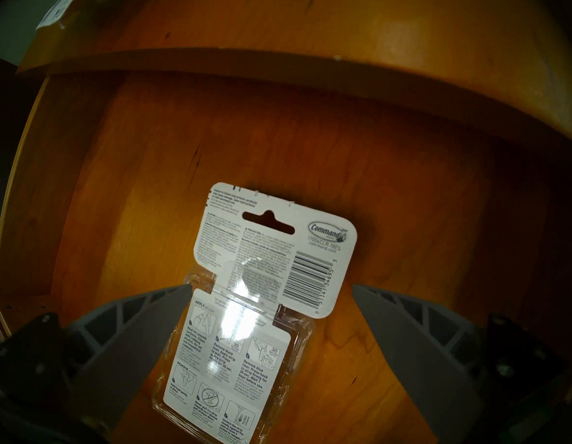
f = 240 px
the blister pack near (261, 308) distance from the drawer near (403, 173): 122 mm.
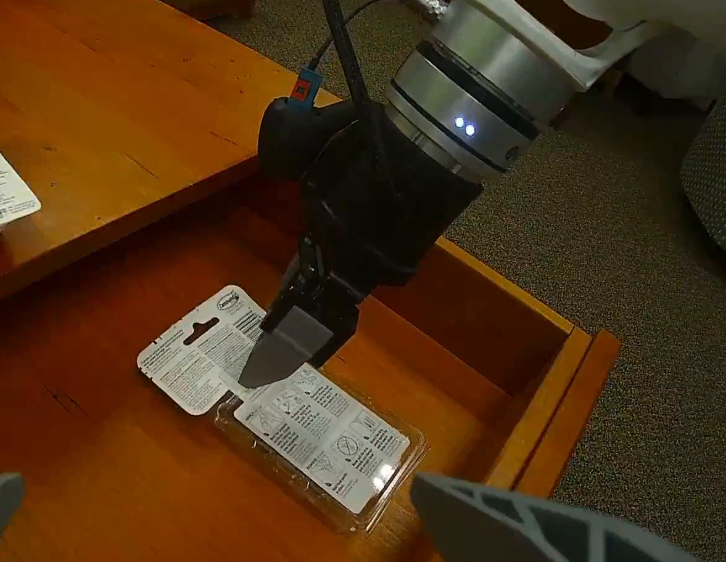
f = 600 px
the spot at (405, 27) distance from the spot at (1, 80): 2596 mm.
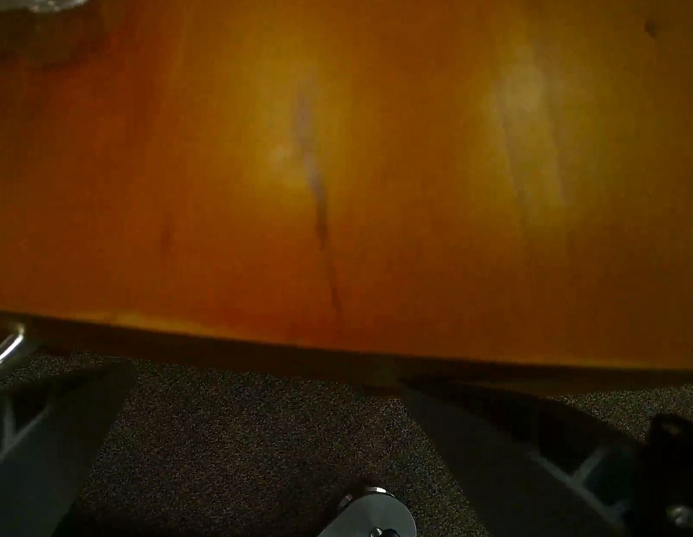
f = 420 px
the spot at (69, 98) distance from the spot at (116, 373): 63 mm.
